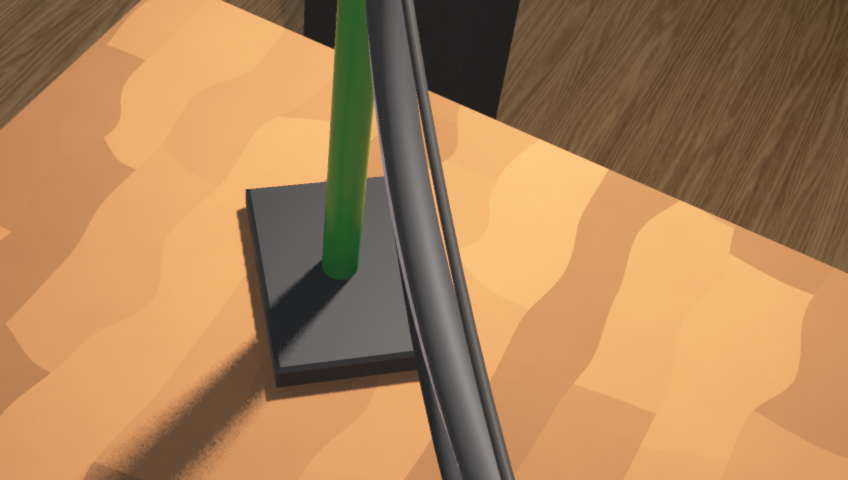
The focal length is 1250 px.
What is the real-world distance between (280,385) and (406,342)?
0.191ft

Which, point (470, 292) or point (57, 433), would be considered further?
point (470, 292)

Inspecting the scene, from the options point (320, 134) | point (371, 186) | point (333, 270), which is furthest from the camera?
point (320, 134)

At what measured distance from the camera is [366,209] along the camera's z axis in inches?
23.51

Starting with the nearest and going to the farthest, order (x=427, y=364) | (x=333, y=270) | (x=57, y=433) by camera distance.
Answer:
(x=427, y=364), (x=57, y=433), (x=333, y=270)

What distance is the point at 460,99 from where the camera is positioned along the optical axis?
170.9 centimetres

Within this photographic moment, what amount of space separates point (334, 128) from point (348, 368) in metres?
0.112

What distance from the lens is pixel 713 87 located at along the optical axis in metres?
2.062

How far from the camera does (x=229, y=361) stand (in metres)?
0.553

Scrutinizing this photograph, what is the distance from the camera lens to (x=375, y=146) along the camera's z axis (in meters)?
0.644

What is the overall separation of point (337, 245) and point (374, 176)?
8.9 centimetres

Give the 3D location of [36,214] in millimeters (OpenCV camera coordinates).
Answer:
(-185, -12, 594)

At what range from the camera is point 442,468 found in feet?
1.251

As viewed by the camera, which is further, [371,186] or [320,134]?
[320,134]

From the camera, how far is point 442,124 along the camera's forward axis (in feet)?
2.162

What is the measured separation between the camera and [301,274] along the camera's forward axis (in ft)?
1.866

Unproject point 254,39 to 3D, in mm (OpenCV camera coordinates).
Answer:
(-93, -110, 686)

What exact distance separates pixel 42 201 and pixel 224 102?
10.9 centimetres

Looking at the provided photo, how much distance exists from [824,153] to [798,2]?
0.372 m

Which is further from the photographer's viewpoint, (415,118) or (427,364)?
(415,118)

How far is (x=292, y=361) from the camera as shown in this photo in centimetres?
53.9

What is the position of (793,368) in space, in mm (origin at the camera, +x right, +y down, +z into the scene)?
(172, 60, 582)

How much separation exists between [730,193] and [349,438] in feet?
4.842
